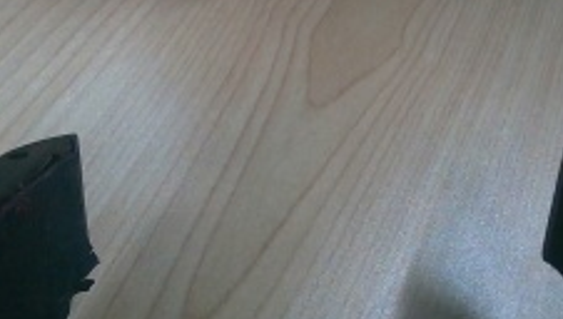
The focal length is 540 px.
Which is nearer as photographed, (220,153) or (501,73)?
(220,153)

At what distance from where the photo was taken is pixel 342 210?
120mm

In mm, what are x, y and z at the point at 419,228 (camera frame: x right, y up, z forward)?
(30, -15, 120)

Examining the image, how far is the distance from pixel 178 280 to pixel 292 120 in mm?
47

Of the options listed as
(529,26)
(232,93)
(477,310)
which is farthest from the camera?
(529,26)

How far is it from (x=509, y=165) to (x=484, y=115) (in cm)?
1.5

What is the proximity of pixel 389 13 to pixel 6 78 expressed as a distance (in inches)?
4.03

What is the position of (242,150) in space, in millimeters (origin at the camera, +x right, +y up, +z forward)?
(-9, 2, 125)

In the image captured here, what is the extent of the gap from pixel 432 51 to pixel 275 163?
0.187 ft

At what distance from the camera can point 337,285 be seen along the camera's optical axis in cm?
11.1

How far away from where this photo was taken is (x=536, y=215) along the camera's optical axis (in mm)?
125

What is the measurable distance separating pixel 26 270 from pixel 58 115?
6.3cm

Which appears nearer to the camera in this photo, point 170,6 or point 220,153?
point 220,153

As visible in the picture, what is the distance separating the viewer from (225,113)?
5.11 inches

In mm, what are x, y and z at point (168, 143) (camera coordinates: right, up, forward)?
(-26, 4, 124)

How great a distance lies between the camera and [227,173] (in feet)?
0.399

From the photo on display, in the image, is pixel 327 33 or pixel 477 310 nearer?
pixel 477 310

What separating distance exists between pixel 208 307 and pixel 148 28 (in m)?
0.075

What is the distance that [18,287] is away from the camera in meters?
0.068

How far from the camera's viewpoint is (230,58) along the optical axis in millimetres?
138

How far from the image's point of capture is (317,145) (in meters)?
0.128

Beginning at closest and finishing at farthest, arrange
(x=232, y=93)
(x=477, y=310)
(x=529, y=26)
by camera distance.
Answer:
(x=477, y=310) → (x=232, y=93) → (x=529, y=26)

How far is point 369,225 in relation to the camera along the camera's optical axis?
11.9 centimetres
